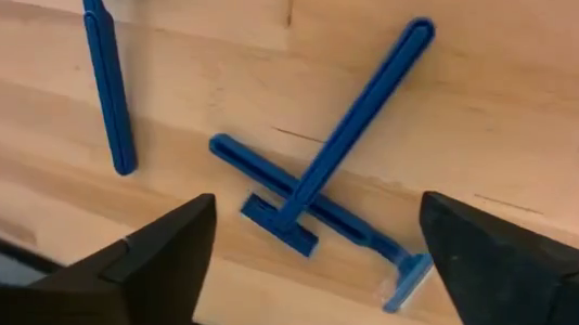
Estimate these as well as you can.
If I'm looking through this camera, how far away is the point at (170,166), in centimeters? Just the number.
19.0
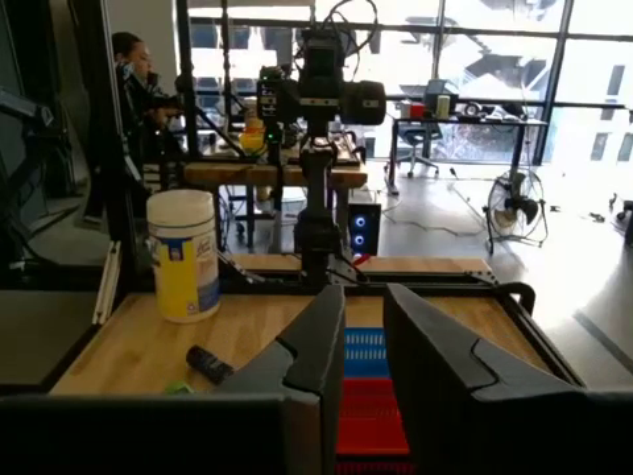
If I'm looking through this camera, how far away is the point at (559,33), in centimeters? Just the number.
416.3
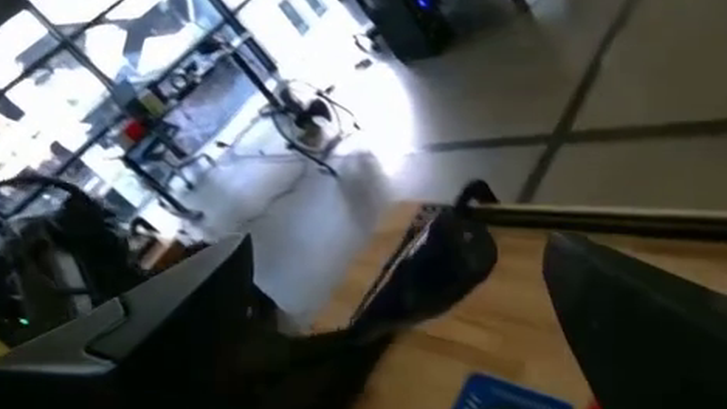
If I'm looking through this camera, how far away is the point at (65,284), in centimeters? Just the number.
39.1
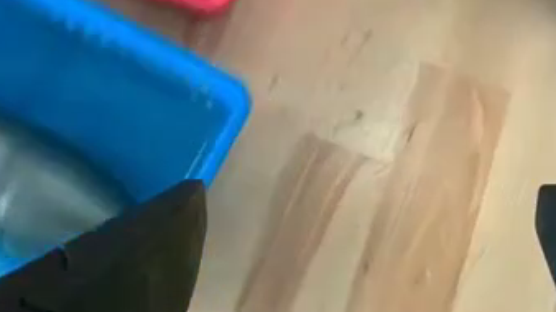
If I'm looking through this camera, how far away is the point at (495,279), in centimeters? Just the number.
22.6
